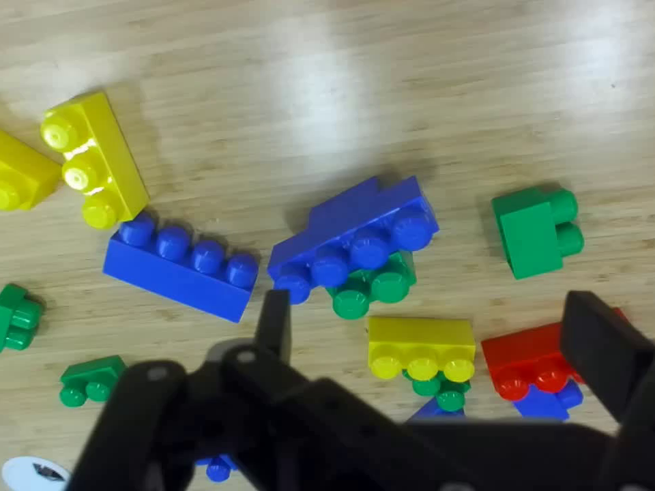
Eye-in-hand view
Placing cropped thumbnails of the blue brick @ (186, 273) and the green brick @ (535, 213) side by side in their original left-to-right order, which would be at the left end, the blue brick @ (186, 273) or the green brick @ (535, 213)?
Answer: The blue brick
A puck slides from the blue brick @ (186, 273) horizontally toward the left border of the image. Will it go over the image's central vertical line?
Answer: No
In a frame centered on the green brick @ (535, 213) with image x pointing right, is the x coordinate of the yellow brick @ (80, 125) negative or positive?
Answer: Negative
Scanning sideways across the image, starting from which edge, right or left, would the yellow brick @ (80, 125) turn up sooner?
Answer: Left
